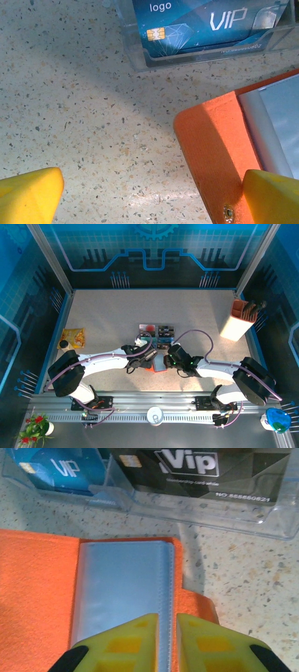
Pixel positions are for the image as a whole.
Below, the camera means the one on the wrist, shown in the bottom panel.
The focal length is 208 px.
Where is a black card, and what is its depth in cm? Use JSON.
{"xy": [206, 466], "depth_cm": 9.6}
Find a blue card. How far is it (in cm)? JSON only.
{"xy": [58, 468], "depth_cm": 13.5}
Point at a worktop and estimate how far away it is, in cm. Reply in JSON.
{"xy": [270, 587], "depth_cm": 10.5}
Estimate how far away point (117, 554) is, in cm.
13.2
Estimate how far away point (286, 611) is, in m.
0.100
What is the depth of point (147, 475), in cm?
11.8
